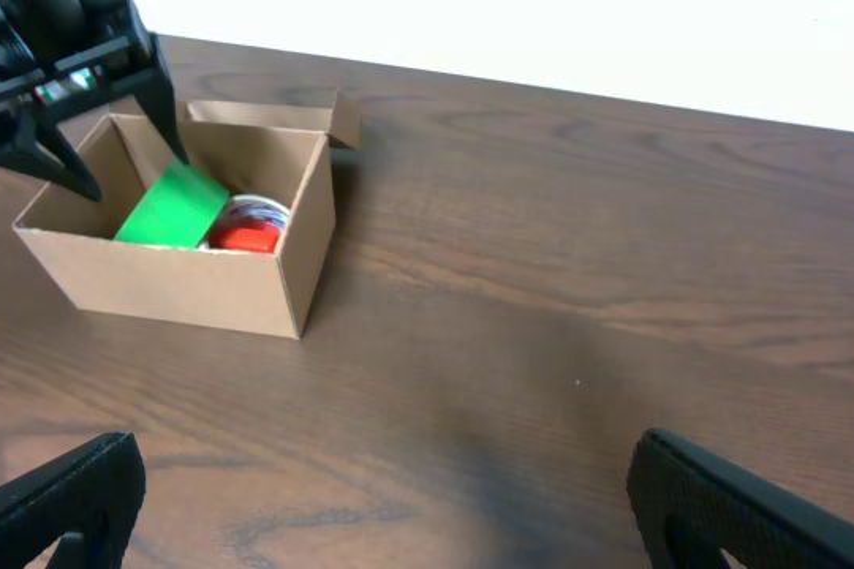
Operator: In which direction and by how much should the end effector translate sideways to align with the box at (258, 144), in inches? No need to be exact. Positive means left.
Robot: 4
Operator: Please report the distance between the lens and the box. I need it in inches. No need to be exact.
Robot: 17
